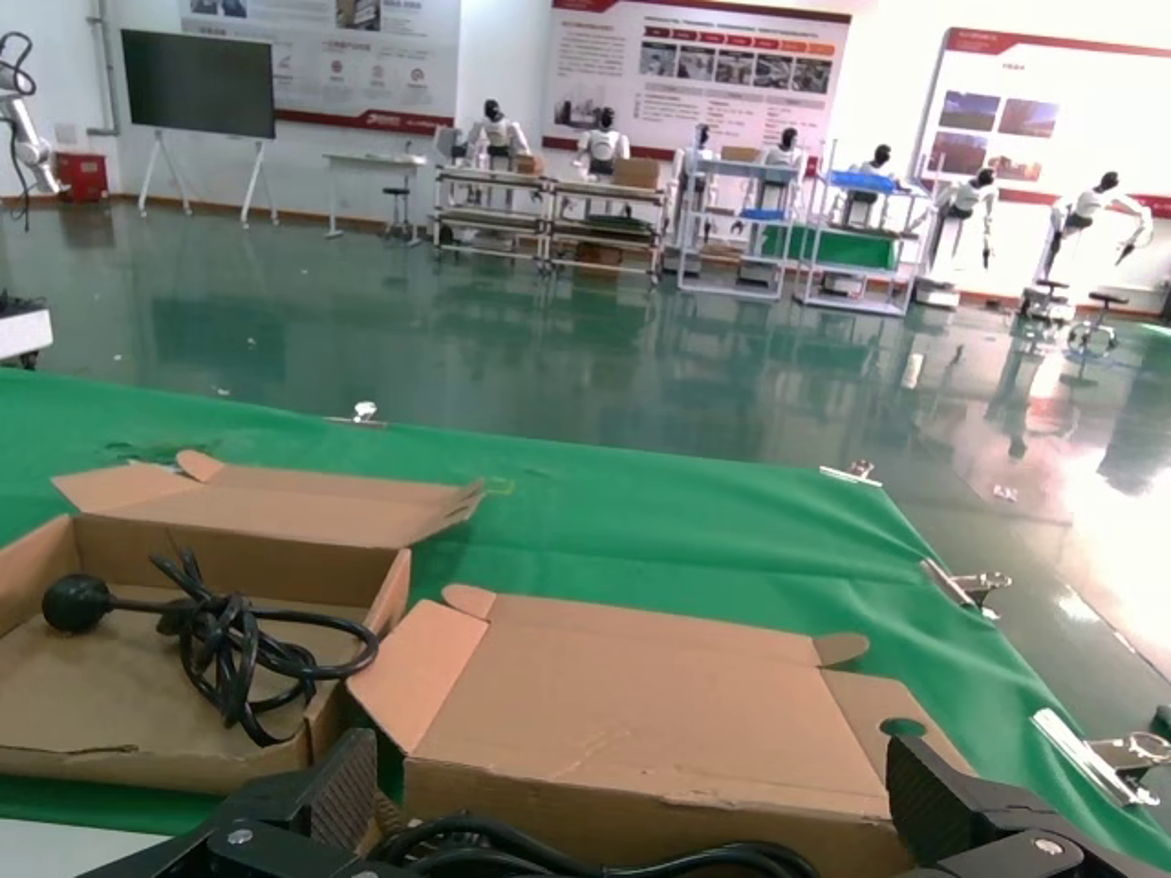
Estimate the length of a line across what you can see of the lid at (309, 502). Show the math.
True size ≈ 31.2 cm
Edges: (69, 475), (463, 520)
Size in pixels = √((463 - 69)² + (520 - 475)²) = 397 px
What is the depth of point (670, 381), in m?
4.147
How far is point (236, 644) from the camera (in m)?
0.378
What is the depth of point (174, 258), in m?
5.378
